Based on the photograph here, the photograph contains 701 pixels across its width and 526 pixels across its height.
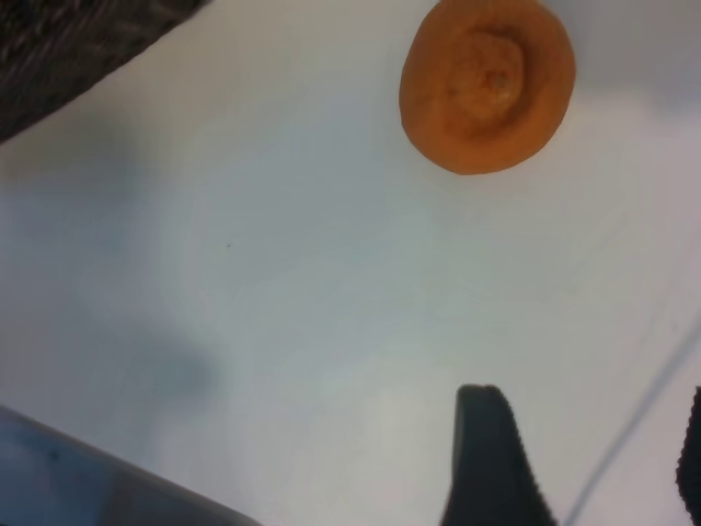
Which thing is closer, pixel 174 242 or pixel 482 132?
pixel 482 132

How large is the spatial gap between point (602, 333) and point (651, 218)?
7.0cm

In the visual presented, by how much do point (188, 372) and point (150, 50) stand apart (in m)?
0.210

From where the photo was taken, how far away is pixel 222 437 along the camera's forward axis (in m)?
0.374

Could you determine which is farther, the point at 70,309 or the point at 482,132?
the point at 70,309

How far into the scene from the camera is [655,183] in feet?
1.037

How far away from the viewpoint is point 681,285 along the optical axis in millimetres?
317

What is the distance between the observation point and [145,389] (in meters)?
0.382

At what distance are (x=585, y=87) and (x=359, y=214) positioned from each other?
14.7cm

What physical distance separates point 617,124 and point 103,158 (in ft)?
1.047

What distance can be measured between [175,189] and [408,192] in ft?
0.498

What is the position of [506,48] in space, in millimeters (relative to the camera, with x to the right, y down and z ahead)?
(73, -97, 271)

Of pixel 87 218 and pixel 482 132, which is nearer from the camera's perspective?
pixel 482 132

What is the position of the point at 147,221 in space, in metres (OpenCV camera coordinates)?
(-0.137, -0.019, 0.373)

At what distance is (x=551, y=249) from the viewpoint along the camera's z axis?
0.328m

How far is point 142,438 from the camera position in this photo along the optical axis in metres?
0.385

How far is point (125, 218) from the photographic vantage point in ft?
1.234

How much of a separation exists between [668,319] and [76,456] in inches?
15.50

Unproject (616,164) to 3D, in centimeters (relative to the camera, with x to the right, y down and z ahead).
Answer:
(14.8, -4.8, 31.9)

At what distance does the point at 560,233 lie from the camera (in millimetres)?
327

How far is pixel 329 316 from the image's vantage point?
0.355 m
